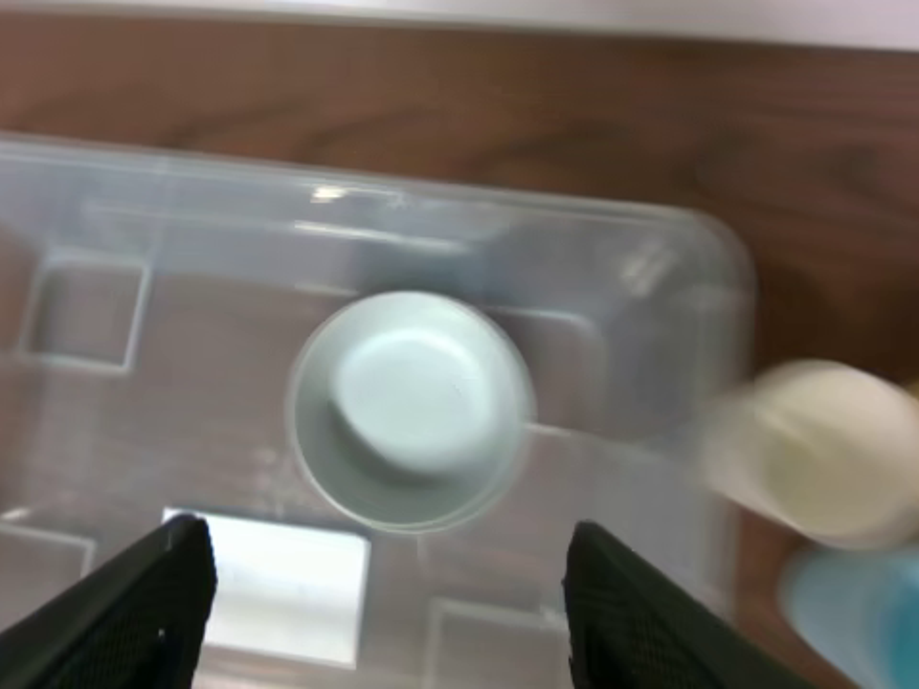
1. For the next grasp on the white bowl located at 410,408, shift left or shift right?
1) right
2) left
1
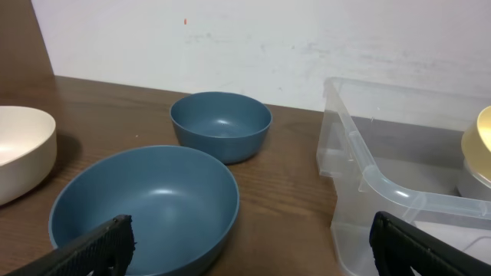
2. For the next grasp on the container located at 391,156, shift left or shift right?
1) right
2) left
1
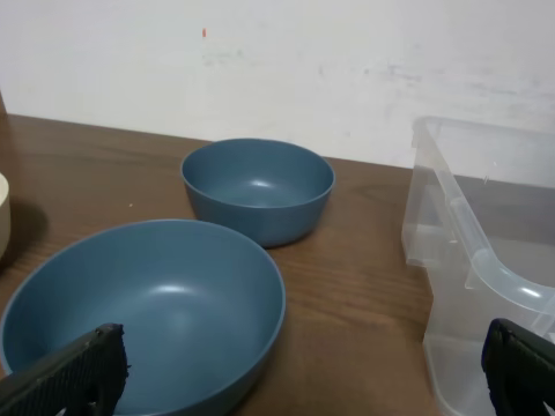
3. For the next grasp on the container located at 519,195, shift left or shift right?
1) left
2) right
2
